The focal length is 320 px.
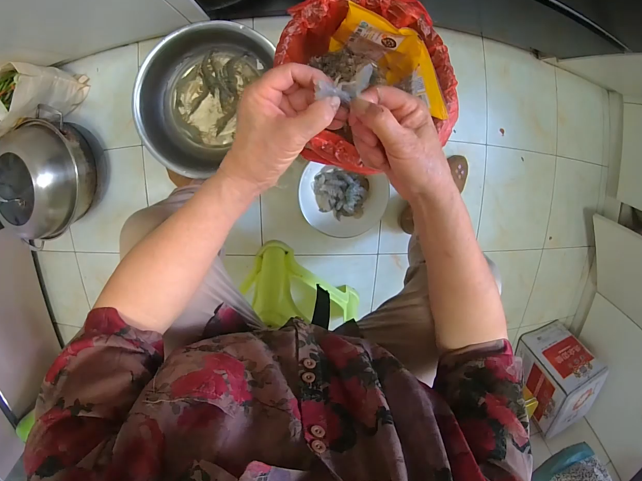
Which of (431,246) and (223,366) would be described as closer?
(223,366)

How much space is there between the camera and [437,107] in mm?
412

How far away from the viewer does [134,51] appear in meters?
0.59

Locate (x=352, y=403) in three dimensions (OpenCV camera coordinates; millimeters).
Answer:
(34, 149, 265)

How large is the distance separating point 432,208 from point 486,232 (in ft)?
2.15

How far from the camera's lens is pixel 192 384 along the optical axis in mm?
225

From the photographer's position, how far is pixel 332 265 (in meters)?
0.83

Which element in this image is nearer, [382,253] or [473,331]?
[473,331]

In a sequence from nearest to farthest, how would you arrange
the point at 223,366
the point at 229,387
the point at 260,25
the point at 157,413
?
1. the point at 157,413
2. the point at 229,387
3. the point at 223,366
4. the point at 260,25

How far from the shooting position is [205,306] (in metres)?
0.37

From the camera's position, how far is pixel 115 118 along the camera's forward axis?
62.8 cm

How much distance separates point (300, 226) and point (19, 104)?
2.348 ft

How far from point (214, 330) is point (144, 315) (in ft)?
0.45

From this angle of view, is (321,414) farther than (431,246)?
No

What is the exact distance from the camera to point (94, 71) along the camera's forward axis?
578 mm

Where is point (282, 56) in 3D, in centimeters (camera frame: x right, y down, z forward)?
(-4.5, -25.7, 39.0)

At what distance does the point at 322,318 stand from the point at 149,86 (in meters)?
0.59

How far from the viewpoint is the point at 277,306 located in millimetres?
594

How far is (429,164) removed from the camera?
25.6cm

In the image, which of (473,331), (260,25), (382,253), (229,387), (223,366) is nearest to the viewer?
(229,387)

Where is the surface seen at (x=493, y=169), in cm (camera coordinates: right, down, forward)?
(47.8, -18.4, 76.2)

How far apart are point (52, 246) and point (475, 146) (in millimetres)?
1241

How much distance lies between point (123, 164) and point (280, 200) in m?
0.42
